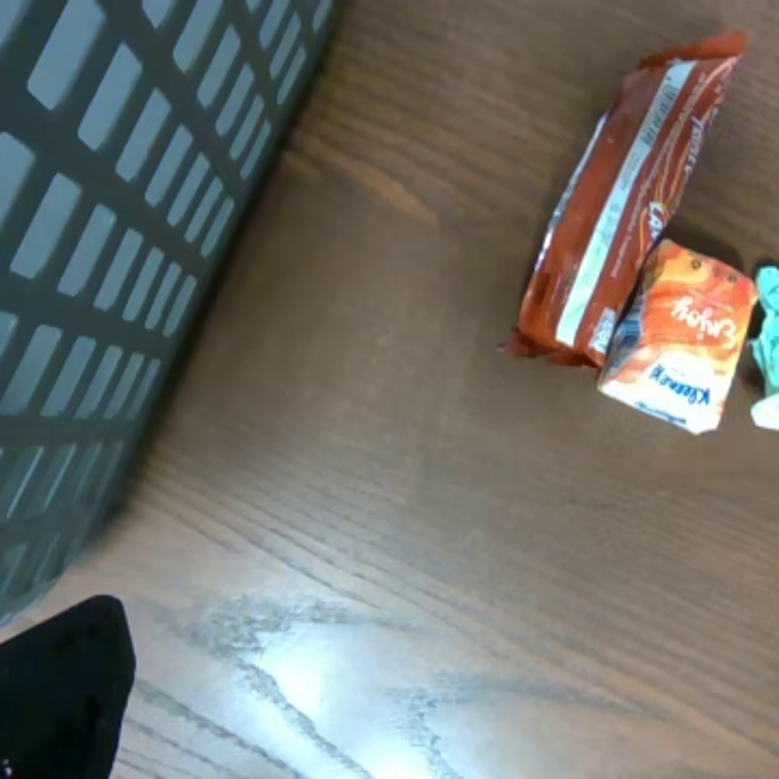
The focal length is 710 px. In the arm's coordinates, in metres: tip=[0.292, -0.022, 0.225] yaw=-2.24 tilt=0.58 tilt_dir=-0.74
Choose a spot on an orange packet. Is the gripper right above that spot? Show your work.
Orange packet: at (682, 332)
Where the gripper would land: (436, 522)
Offset right in the image ≈ 0.105 m
Offset up in the image ≈ 0.085 m
Image right, in the arm's axes = (cos(yaw), sin(yaw)) = (cos(-2.24), sin(-2.24)) = (-0.620, -0.784)
Image up, in the arm's axes = (-sin(yaw), cos(yaw)) = (0.784, -0.620)
Move = offset right × image right + offset up × image up = 0.105 × (-0.620, -0.784) + 0.085 × (0.784, -0.620) = (0.002, -0.135) m
New position = tip + move = (0.292, -0.022) + (0.002, -0.135) = (0.294, -0.157) m
Distance to move = √(0.002² + (-0.135)²) = 0.135 m
Lined up (within 0.02 m)? 0.135 ≥ 0.02, so no
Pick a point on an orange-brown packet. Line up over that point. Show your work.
Orange-brown packet: at (624, 191)
Where the gripper would land: (436, 522)
Offset right in the image ≈ 0.081 m
Offset up in the image ≈ 0.148 m
Image right, in the arm's axes = (cos(yaw), sin(yaw)) = (cos(-2.24), sin(-2.24)) = (-0.620, -0.784)
Image up, in the arm's axes = (-sin(yaw), cos(yaw)) = (0.784, -0.620)
Move = offset right × image right + offset up × image up = 0.081 × (-0.620, -0.784) + 0.148 × (0.784, -0.620) = (0.066, -0.155) m
New position = tip + move = (0.292, -0.022) + (0.066, -0.155) = (0.358, -0.177) m
Distance to move = √(0.066² + (-0.155)²) = 0.168 m
Lined up to begin with (within 0.02 m)? 0.168 ≥ 0.02, so no
